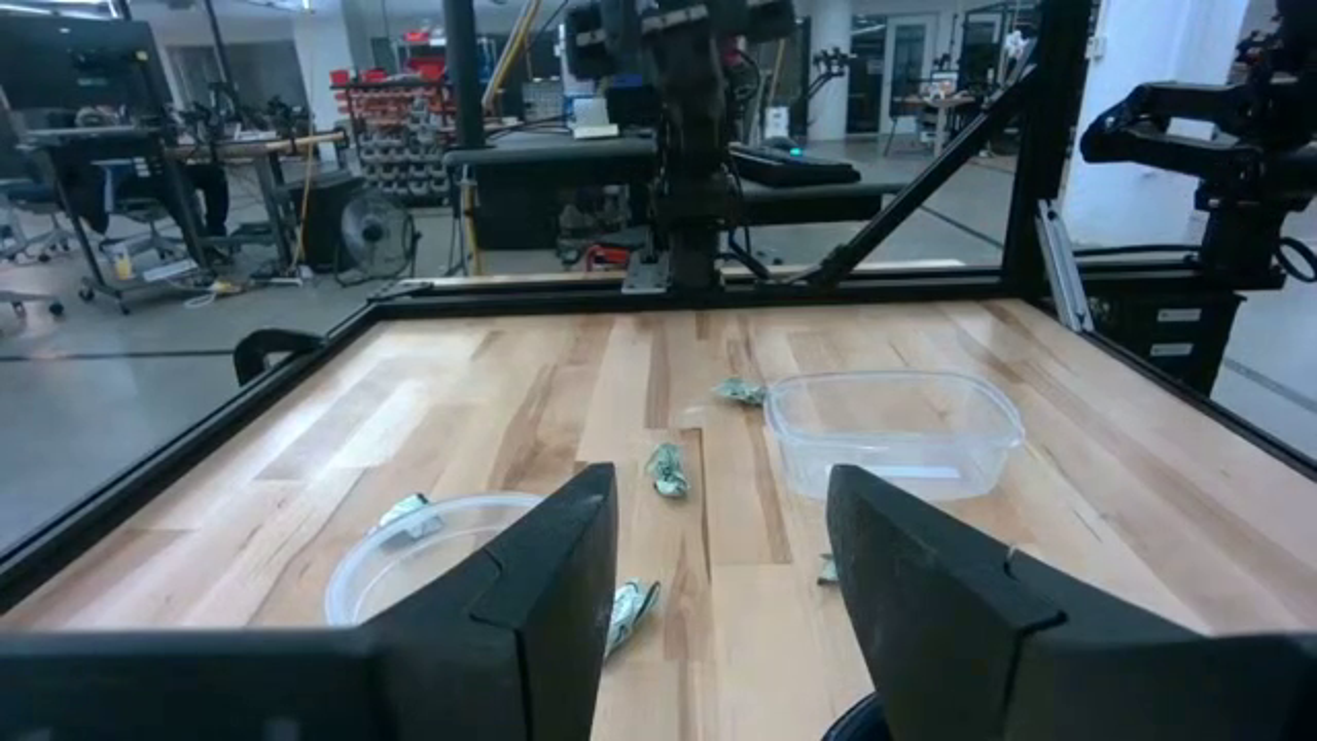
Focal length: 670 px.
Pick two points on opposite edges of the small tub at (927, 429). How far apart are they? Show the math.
True size ≈ 15.4 cm
Opposite edges: (774, 433), (1021, 438)
Size in pixels = √((1021 - 774)² + (438 - 433)²) = 247 px
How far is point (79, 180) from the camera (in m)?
3.006
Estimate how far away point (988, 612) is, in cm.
6.3
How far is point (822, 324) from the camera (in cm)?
64.5
